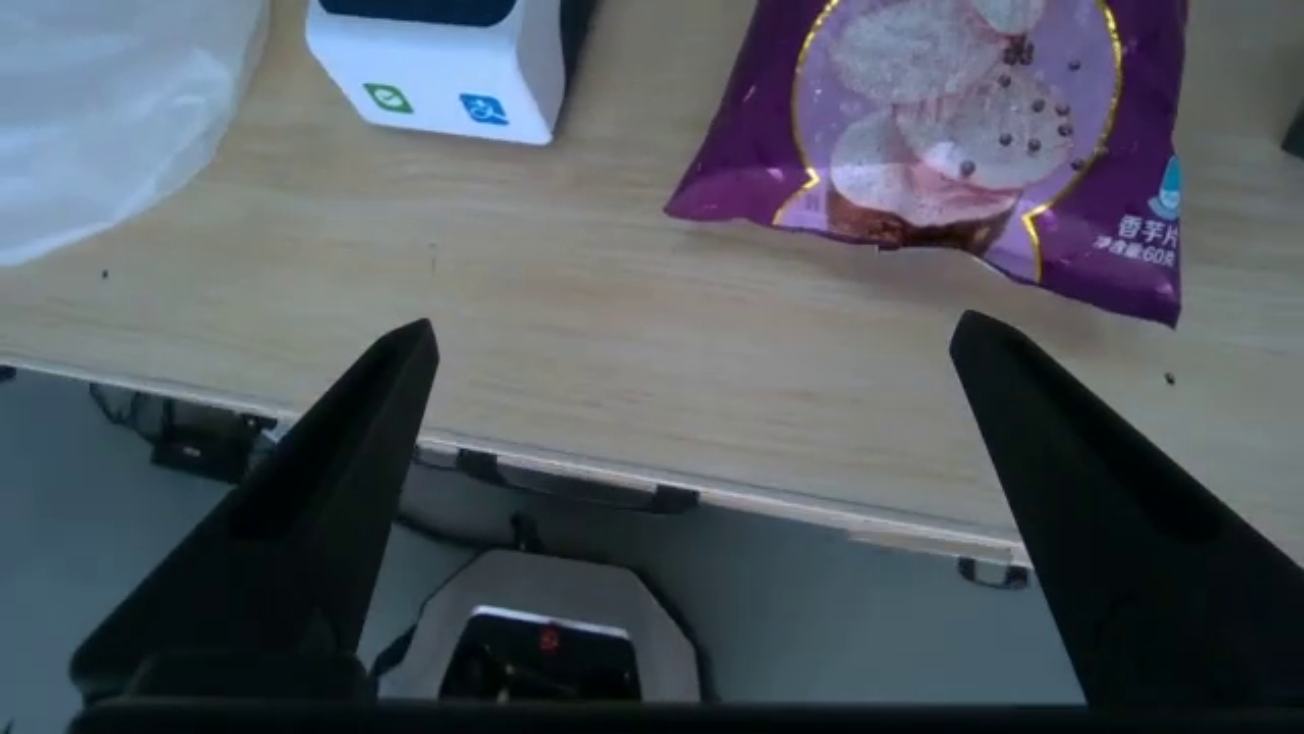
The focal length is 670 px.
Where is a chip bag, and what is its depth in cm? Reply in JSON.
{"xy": [958, 123], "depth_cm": 22.0}
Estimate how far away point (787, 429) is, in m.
0.250
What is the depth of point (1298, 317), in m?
0.238
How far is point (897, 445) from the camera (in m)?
0.245
